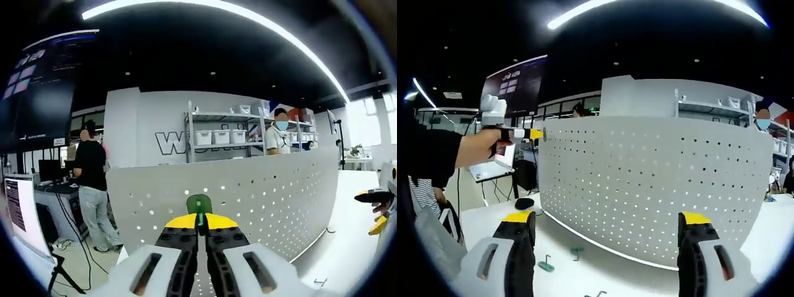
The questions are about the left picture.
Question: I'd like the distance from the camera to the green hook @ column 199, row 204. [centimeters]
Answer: It's about 12.0 cm away.

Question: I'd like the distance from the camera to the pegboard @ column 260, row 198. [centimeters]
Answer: It's about 19.5 cm away.

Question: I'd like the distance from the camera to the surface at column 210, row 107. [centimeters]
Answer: It's about 284.4 cm away.

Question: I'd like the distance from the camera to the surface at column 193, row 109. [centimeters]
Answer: It's about 275.2 cm away.

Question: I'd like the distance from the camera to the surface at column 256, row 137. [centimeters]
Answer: It's about 277.6 cm away.

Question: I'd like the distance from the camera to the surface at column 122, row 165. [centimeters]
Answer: It's about 219.1 cm away.

